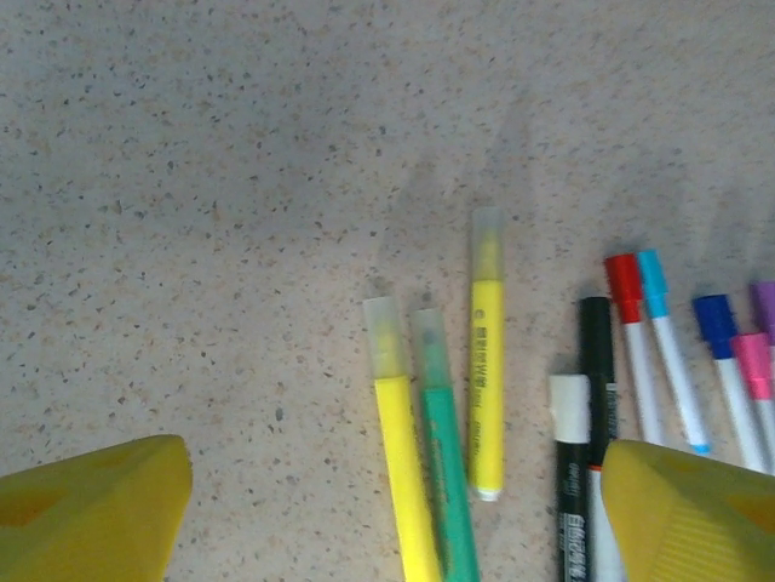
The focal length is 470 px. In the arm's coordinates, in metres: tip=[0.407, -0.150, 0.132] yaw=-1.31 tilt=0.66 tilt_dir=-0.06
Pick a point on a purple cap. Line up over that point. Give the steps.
Purple cap: pixel (765, 297)
Where the gripper would land: (331, 406)
Offset right in the picture ~ 0.233 m
Offset up in the picture ~ 0.054 m
Picture right, in the arm's axes = (cos(yaw), sin(yaw)) = (cos(-1.31), sin(-1.31)) = (0.258, -0.966)
Picture up, in the arm's axes = (-sin(yaw), cos(yaw)) = (0.966, 0.258)
Move = offset right * picture right + offset up * picture up = 0.233 * (0.258, -0.966) + 0.054 * (0.966, 0.258) = (0.112, -0.211) m
Target = tip + move = (0.407, -0.150) + (0.112, -0.211) = (0.519, -0.361) m
Distance to move = sqrt(0.112**2 + (-0.211)**2) = 0.239 m
Lined up before moving (within 0.02 m)? 0.239 >= 0.02, so no
